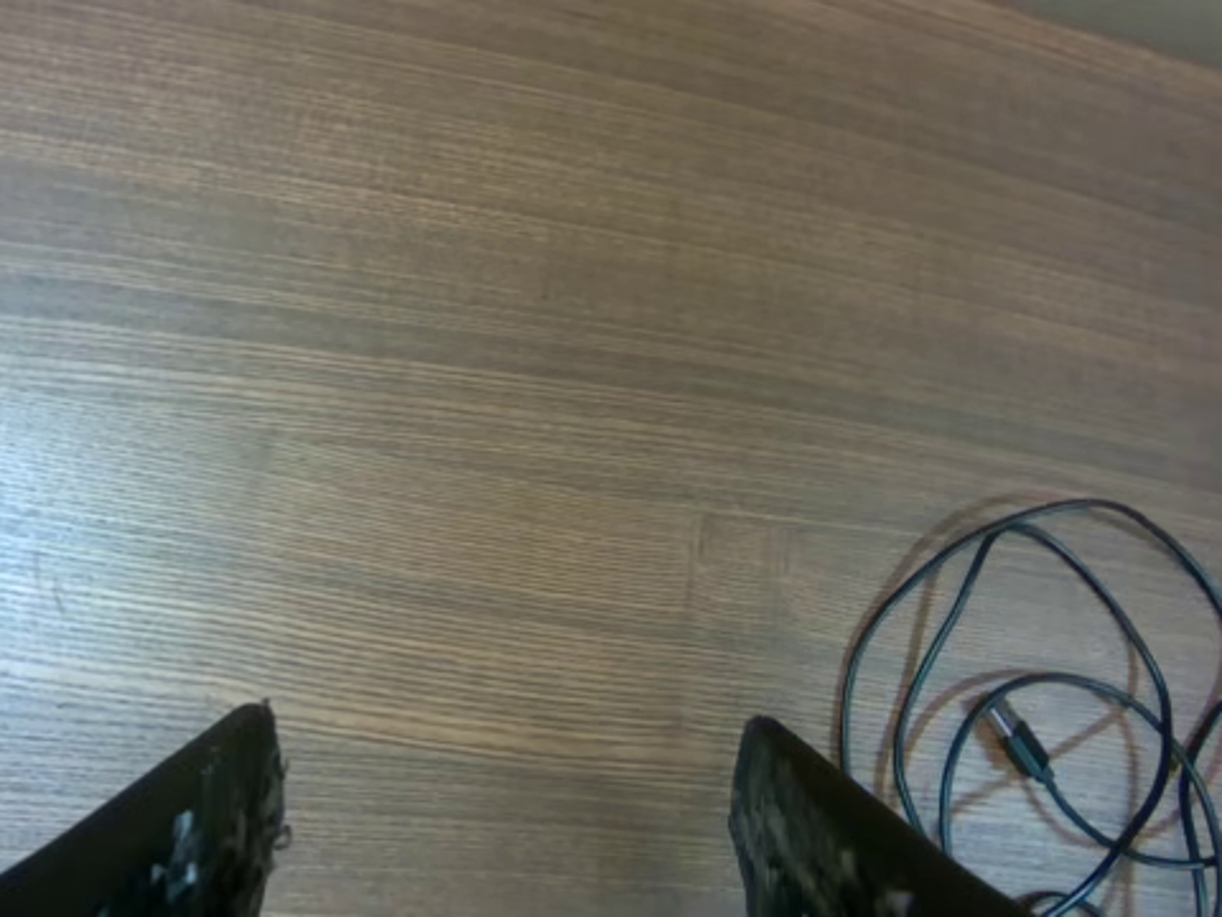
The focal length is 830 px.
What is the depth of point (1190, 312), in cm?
39.2
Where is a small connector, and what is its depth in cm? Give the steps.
Pixel: (1017, 739)
Endpoints: (993, 707), (1046, 781)
Span in pixels = √((1046 − 993)² + (781 − 707)²) = 91 px
Real span ≈ 3.4 cm
Depth = focal length × real span ÷ span in pixels = 830 × 3.4 ÷ 91 = 31.0 cm
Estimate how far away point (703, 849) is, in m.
0.295
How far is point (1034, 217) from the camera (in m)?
0.386
